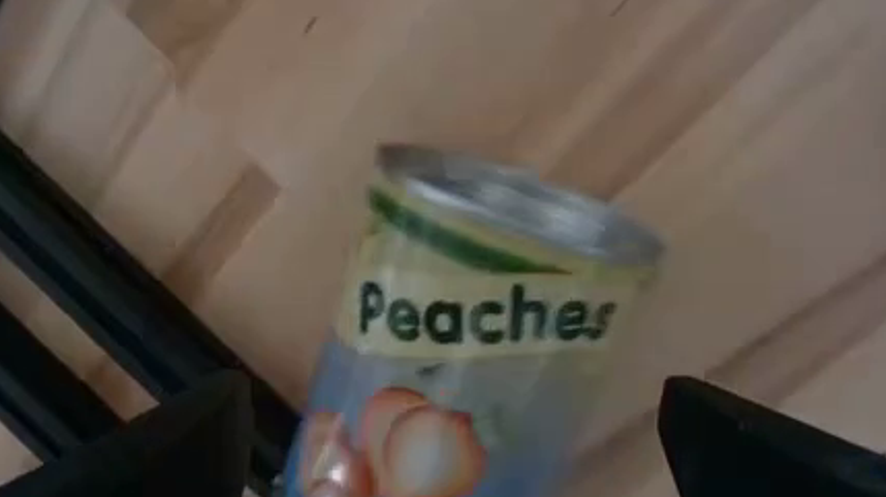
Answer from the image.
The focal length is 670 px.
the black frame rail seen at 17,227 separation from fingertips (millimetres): 154
